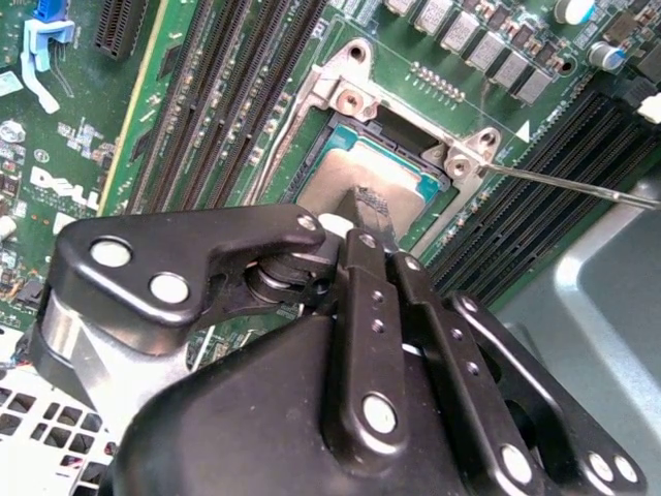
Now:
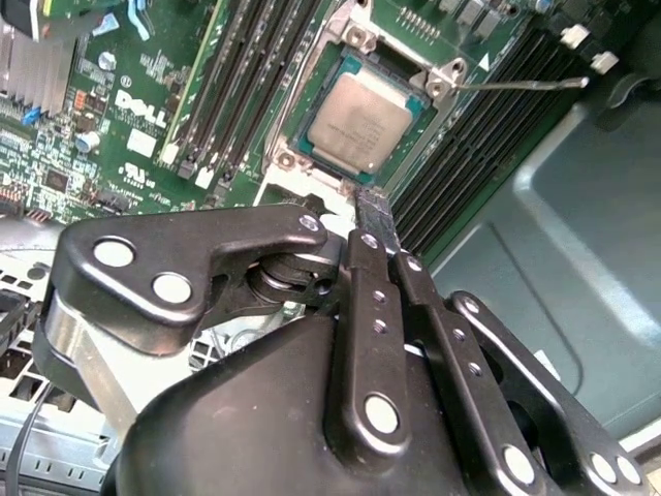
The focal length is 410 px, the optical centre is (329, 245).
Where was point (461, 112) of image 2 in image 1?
[489, 192]
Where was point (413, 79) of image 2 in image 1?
[427, 153]
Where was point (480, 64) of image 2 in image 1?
[518, 134]
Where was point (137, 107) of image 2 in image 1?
[61, 187]
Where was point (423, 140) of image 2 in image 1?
[439, 225]
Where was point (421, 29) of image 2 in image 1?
[440, 90]
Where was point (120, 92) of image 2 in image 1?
[35, 169]
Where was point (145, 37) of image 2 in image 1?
[50, 107]
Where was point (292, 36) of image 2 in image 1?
[262, 100]
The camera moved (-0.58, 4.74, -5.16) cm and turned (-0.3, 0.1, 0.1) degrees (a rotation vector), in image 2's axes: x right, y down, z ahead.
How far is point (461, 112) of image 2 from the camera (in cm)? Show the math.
Match in image 1: (489, 192)
Lens distortion: small
Without the rotation = (489, 192) rotated by (0.3, -0.1, -0.1) degrees = (488, 190)
Disparity in y = 190 - 112 = 78 px
Pixels from centre = 190 - 245 = -55 px
Depth = (focal length * move down - pixels from centre * move ahead) / disparity = (410 * 4.74 - (-55) * (-5.16)) / 78 = (1943.4 - 283.8) / 78 = 1659.6 / 78 = 21.3 cm
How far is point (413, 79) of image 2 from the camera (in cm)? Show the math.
Match in image 1: (427, 153)
Lens distortion: small
Without the rotation = (427, 153) rotated by (0.3, -0.1, -0.1) degrees = (426, 151)
Disparity in y = 151 - 79 = 72 px
Pixels from centre = 151 - 245 = -94 px
Depth = (focal length * move down - pixels from centre * move ahead) / disparity = (410 * 4.74 - (-94) * (-5.16)) / 72 = (1943.4 - 485.04) / 72 = 1458.36 / 72 = 20.3 cm
